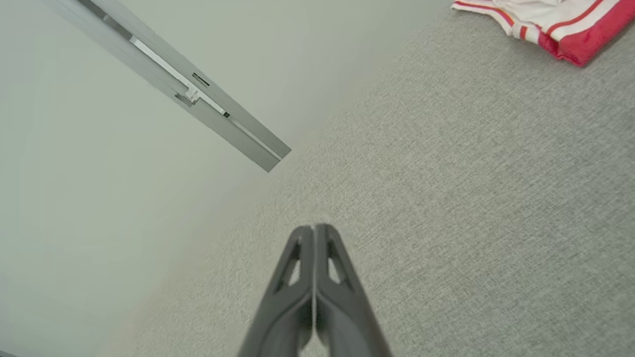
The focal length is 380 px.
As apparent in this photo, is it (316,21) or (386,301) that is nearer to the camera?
(386,301)

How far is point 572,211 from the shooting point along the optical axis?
0.179 metres

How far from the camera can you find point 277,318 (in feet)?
0.235

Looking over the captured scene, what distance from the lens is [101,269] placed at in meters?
0.923

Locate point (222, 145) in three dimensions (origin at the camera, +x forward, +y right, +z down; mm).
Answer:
(802, -203, -70)

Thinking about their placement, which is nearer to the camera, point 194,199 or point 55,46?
point 55,46

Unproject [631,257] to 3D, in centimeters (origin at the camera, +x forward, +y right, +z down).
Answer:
(15.3, 12.7, 3.2)

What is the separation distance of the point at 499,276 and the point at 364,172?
150mm

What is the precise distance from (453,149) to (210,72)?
583 mm

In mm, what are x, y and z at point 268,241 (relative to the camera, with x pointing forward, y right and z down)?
(359, -47, 61)

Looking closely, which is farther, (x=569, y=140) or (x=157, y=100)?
(x=157, y=100)

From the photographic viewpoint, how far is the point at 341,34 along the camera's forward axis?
0.725 metres

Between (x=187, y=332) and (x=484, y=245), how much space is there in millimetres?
307

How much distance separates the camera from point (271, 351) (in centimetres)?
6.5

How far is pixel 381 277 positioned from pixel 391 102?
7.27 inches

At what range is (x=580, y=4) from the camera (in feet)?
0.779

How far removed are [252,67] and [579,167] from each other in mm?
633

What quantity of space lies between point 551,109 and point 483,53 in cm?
9.7

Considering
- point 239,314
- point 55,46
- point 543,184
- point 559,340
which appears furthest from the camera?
point 55,46

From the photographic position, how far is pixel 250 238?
397 mm

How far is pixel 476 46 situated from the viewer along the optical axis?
0.315 meters

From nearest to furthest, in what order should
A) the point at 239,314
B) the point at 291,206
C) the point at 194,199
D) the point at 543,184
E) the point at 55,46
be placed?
the point at 543,184, the point at 239,314, the point at 291,206, the point at 55,46, the point at 194,199

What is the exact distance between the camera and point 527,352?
159 millimetres
